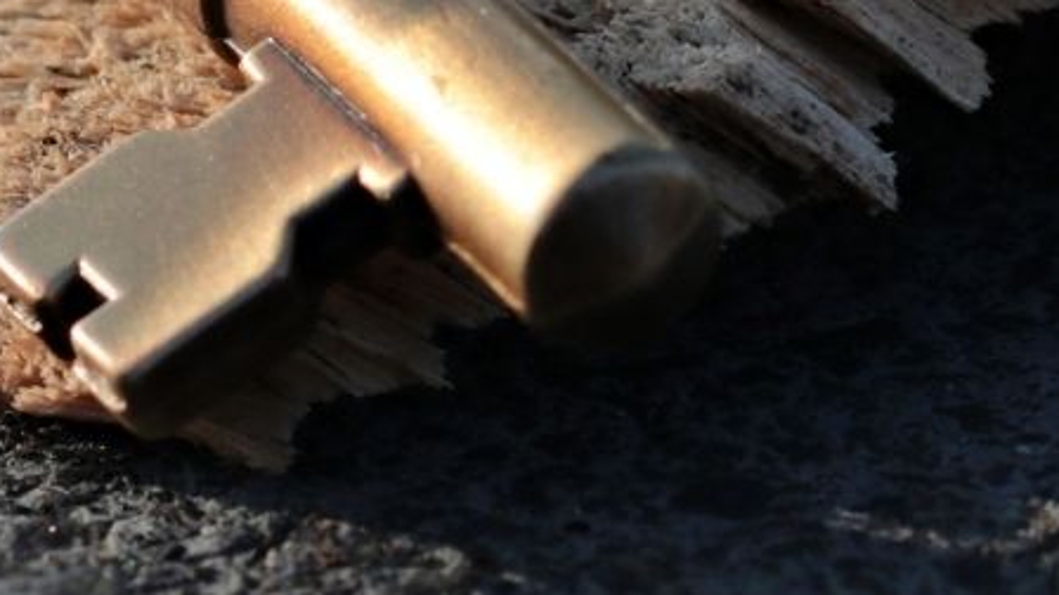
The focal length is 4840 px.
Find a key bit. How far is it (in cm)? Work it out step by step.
Pixel: (204, 242)
Edges: (36, 331), (374, 138)
Size in pixels = √((374 − 36)² + (331 − 138)²) = 389 px
Physical size ≈ 1.1 cm
Distance = focal length × physical size / size in pixels = 4840 × 1.1 / 389 = 13.7 cm
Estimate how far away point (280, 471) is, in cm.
14.6
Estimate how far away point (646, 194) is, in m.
0.14
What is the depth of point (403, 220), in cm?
14.1
